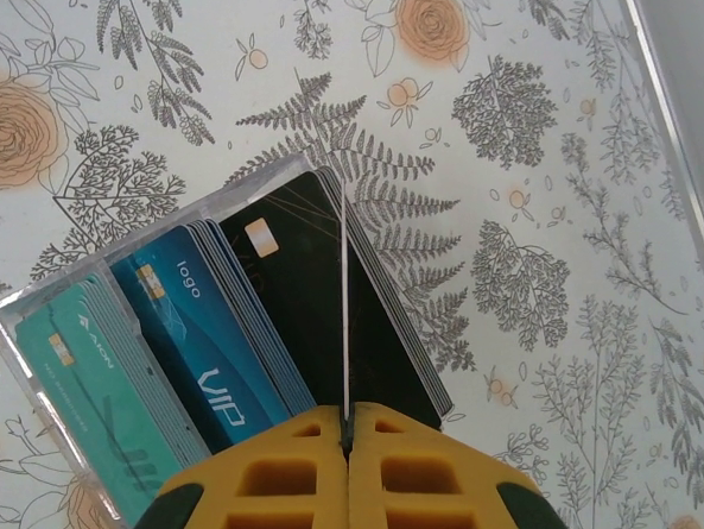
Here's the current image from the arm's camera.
> What's the camera depth reading for point (151,433), in centimeters?
About 14.2 cm.
> Answer this for the image: point (281,207) closer to the camera than point (458,350)?
Yes.
> Point (350,67) and point (682,313): which is further from the camera?
Point (682,313).
> the depth at point (164,148), in centimeters?
About 18.9 cm.
> depth from camera for point (31,19)
In centimeters, please.
About 17.6 cm.
